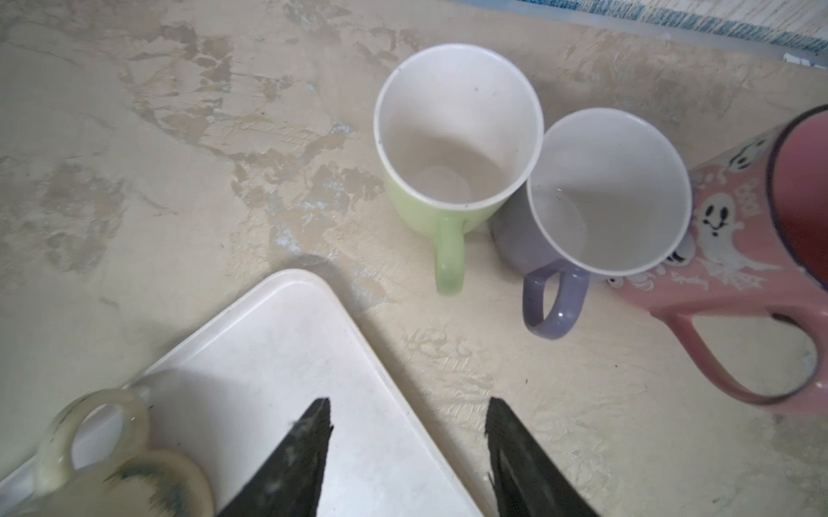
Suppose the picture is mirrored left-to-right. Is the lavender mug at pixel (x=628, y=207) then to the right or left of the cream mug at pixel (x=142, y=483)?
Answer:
Left.
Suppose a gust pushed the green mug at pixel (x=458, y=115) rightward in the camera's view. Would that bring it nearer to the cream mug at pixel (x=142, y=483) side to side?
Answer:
No.
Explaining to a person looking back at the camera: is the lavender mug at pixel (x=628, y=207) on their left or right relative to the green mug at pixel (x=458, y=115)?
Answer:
Left.
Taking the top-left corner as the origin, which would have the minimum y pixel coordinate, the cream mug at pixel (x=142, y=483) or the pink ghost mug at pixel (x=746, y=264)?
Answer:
The pink ghost mug.
